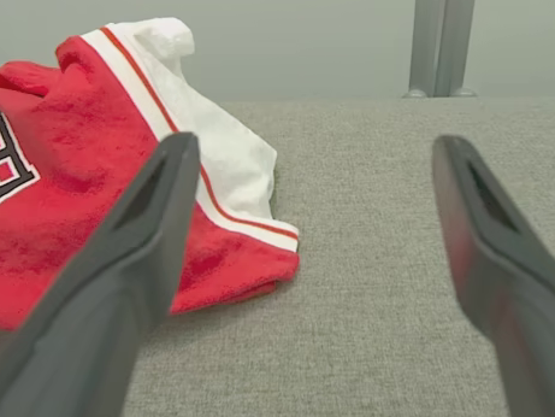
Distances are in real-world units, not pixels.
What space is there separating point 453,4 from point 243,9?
26.9cm

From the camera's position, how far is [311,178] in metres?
0.37

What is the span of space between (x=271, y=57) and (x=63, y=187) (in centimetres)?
54.0

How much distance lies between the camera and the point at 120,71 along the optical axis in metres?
0.27

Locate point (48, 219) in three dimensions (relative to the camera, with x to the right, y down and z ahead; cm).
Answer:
(-9.6, 0.4, 25.1)

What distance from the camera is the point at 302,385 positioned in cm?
25.4

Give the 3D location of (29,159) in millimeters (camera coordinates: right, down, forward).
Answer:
(-116, -23, 277)

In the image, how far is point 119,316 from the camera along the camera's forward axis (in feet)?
0.25

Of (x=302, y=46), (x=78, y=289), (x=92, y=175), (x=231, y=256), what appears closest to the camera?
(x=78, y=289)

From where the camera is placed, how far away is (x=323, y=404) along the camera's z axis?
24.7cm

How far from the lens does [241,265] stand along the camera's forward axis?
0.934 feet

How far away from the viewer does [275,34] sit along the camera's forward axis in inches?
29.25

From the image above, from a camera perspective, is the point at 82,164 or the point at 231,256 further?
the point at 231,256

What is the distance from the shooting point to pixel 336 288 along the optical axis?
294 mm

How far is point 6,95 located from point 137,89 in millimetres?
71

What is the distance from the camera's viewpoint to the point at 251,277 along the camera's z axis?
281 mm

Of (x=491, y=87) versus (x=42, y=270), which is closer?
(x=42, y=270)

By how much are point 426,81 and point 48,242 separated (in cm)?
63.4

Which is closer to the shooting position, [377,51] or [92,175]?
[92,175]

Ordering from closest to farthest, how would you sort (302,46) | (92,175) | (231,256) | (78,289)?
(78,289), (92,175), (231,256), (302,46)

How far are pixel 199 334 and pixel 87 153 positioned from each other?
0.311ft

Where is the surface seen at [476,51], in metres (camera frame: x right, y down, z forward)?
(0.264, -0.208, 0.754)

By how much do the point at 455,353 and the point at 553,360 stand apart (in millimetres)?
202
